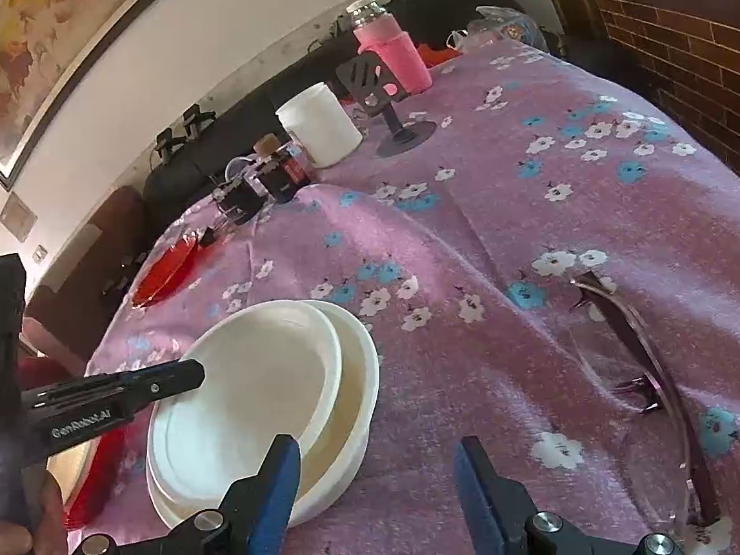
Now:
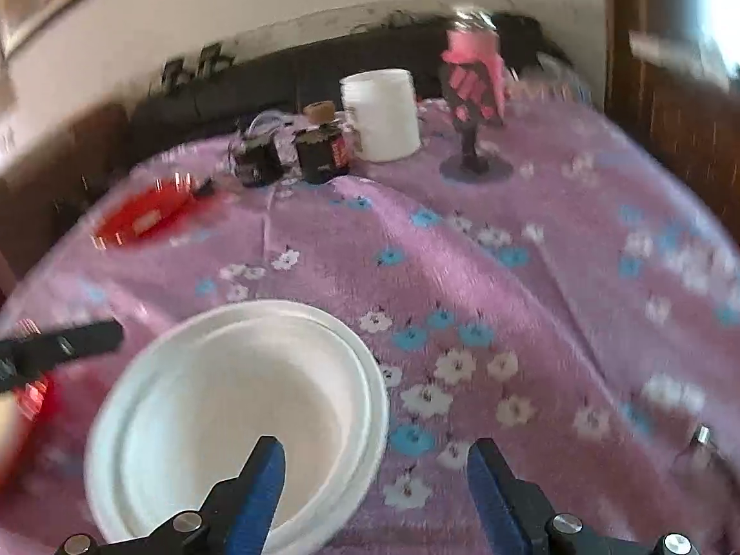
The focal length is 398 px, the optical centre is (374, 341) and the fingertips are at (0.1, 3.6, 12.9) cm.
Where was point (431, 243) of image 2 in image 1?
[352, 216]
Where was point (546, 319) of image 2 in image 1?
[430, 240]
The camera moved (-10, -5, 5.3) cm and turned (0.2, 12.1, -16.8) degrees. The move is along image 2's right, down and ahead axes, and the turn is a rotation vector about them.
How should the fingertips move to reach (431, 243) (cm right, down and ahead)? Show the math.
Match in image 1: (352, 216)
Lens distortion: small
Corrected for the turn = (352, 216) rotated by (-0.2, -12.1, 16.8) degrees = (305, 201)
Disparity in x = 305 - 431 = -126 px
Pixels from centre = 305 - 374 = -69 px
Depth = (focal length * move right - pixels from centre * move ahead) / disparity = (398 * (-10) - (-69) * 5.3) / (-126) = (-3980 - (-365.7)) / (-126) = -3614.3 / (-126) = 28.7 cm
Right of the camera ~ 4.3 cm
Down from the camera ~ -7.3 cm
Offset = (right, down, depth) - fingertips = (4.3, -7.3, 28.7) - (0.1, 3.6, 12.9) = (4.2, -10.9, 15.8) cm
Between the fingers? no
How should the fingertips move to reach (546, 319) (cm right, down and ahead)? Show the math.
Match in image 1: (430, 240)
Lens distortion: small
Corrected for the turn = (430, 240) rotated by (-0.2, -12.1, 16.8) degrees = (373, 251)
Disparity in x = 373 - 546 = -173 px
Pixels from centre = 373 - 374 = -1 px
Depth = (focal length * move right - pixels from centre * move ahead) / disparity = (398 * (-10) - (-1) * 5.3) / (-173) = (-3980 - (-5.3)) / (-173) = -3974.7 / (-173) = 23.0 cm
Right of the camera ~ 10.7 cm
Down from the camera ~ -1.3 cm
Offset = (right, down, depth) - fingertips = (10.7, -1.3, 23.0) - (0.1, 3.6, 12.9) = (10.6, -4.9, 10.1) cm
Between the fingers? no
